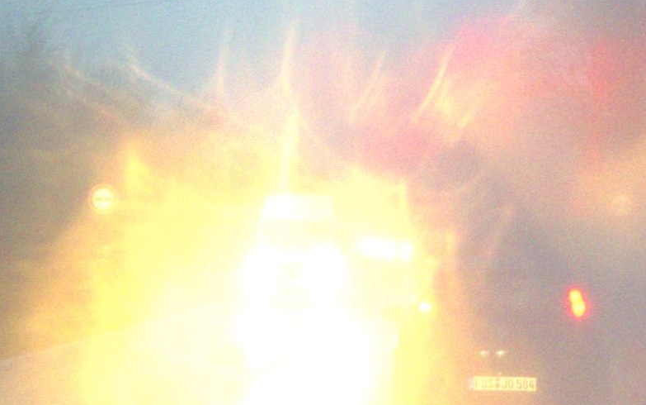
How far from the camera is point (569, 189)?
5724cm

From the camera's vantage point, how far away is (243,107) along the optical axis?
57.7 metres

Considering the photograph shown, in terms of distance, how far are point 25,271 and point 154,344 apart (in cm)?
299

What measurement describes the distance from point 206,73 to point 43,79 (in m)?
3.28

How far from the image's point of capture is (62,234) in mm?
57663

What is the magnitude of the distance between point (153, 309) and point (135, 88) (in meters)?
4.45

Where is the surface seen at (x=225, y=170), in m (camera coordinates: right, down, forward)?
(-1.98, -0.63, 57.75)

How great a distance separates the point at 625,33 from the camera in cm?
5702

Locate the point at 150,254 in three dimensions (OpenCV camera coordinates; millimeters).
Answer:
(-3500, 1056, 57860)

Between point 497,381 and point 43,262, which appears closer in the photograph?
point 497,381

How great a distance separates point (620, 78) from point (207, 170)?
8.62 metres

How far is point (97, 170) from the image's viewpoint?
5770cm

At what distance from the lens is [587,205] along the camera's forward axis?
57210mm

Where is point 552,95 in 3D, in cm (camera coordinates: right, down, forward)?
(464, -215, 5724)

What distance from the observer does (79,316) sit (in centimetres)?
5766

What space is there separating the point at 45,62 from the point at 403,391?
38.2m

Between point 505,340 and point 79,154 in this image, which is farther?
point 79,154

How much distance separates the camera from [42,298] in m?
57.6

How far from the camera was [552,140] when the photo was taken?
187ft

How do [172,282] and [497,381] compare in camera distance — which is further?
[172,282]

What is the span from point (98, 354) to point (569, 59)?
11215mm
